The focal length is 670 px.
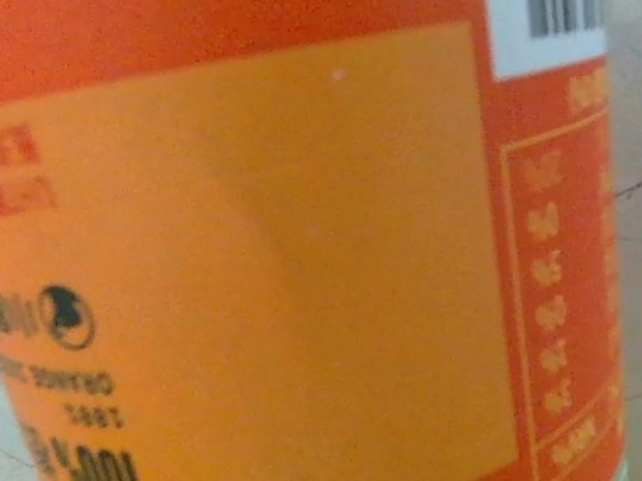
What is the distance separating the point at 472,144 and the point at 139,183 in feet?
0.07

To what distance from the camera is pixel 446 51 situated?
44 mm

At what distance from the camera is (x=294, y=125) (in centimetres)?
4.2

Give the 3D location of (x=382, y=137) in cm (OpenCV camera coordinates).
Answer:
(0.4, -0.7, 4.3)

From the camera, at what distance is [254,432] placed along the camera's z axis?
1.79 inches

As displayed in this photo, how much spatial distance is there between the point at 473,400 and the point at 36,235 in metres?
0.03

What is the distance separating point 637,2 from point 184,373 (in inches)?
2.76

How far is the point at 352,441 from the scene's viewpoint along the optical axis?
0.05 metres

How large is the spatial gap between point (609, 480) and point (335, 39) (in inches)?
1.78

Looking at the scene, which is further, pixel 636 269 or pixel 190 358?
pixel 636 269

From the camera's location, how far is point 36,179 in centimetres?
4.6

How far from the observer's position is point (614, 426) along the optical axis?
58 mm

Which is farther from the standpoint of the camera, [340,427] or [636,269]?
[636,269]

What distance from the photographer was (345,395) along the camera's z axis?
4.5cm

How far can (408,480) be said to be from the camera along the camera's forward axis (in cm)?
4.6

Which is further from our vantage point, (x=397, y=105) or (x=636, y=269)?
(x=636, y=269)

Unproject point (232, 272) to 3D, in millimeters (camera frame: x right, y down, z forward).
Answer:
(-6, 2, 44)

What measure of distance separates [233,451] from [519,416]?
0.02 metres

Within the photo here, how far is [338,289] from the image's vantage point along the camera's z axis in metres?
0.04

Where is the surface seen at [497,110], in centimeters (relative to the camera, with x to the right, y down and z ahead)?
(1.2, -0.9, 4.6)
